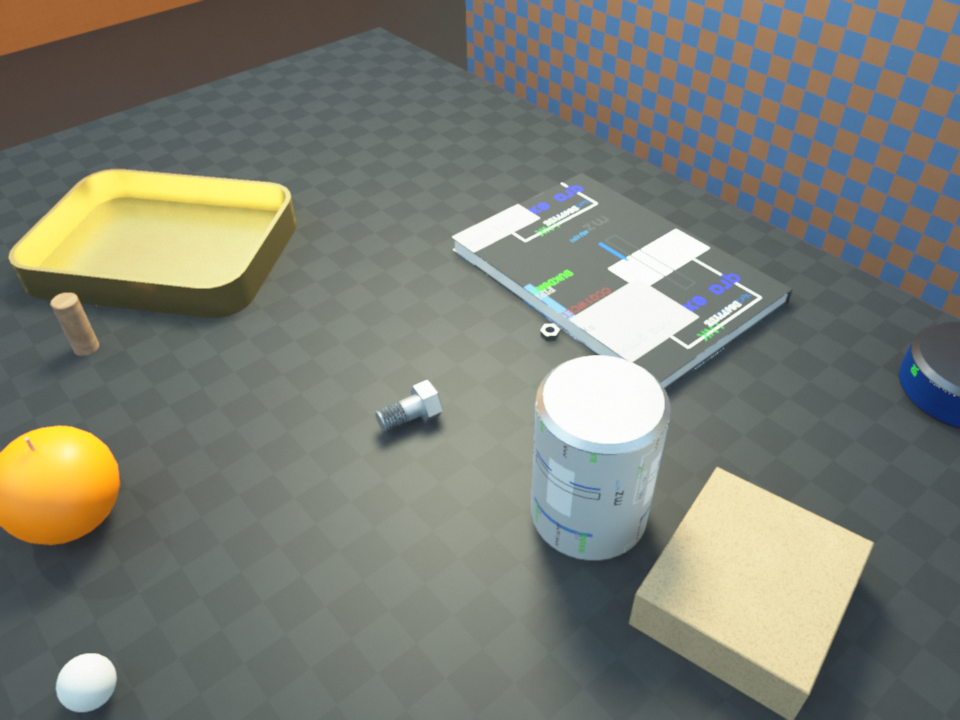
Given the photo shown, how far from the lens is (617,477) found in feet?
1.43

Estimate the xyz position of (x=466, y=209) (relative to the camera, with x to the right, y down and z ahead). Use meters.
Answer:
(-0.013, -0.145, 0.777)

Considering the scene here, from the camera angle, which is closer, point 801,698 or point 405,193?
point 801,698

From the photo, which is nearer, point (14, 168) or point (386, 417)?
point (386, 417)

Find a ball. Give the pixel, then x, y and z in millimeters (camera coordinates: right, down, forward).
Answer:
(86, 682), at (-204, 168, 419)

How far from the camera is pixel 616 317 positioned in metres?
0.64

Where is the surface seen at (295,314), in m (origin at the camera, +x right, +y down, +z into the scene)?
(-0.153, -0.038, 0.669)

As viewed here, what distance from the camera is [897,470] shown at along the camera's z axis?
0.54 m

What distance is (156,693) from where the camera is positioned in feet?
1.45

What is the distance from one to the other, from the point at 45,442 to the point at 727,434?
44.3 centimetres

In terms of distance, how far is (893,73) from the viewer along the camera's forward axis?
761mm

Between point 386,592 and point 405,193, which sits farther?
point 405,193

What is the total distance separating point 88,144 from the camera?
2.890ft

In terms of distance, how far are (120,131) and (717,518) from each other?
2.534ft

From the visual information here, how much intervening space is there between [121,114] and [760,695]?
0.88m

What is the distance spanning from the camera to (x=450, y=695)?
0.44 metres

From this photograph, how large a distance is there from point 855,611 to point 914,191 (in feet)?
1.65

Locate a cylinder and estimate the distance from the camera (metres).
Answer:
(75, 324), 0.615 metres

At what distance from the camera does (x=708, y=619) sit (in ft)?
1.41
